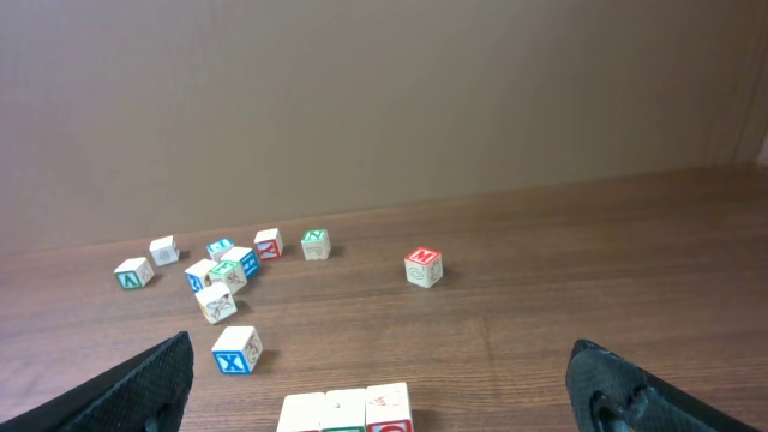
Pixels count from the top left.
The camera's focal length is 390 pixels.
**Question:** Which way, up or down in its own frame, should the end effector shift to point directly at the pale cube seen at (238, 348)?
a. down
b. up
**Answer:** a

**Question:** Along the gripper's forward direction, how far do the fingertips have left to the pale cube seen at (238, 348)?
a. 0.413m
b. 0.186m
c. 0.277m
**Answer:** b

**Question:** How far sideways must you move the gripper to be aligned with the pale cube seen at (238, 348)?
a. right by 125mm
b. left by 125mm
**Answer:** b

